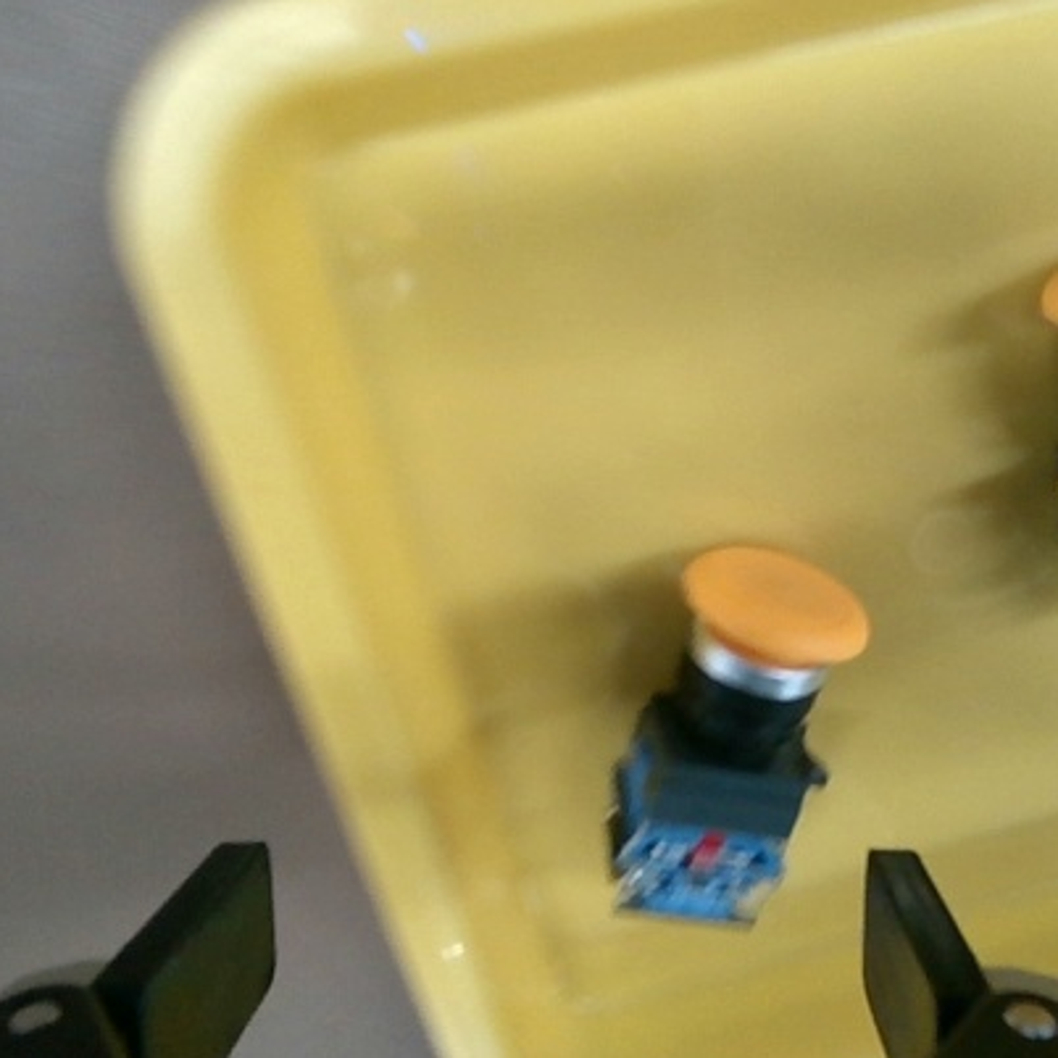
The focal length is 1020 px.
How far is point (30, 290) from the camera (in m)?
0.18
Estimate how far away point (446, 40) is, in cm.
16.2
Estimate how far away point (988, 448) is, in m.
0.22
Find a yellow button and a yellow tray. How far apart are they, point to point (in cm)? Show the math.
Yellow button: pixel (767, 604), depth: about 20.5 cm
Yellow tray: pixel (569, 256), depth: about 19.6 cm
Gap in the image plane: about 7.8 cm
Depth gap = 20.5 - 19.6 = 0.9 cm
Distance = sqrt(gap in the image plane^2 + depth gap^2) = sqrt(7.8^2 + 0.9^2) = 7.9 cm
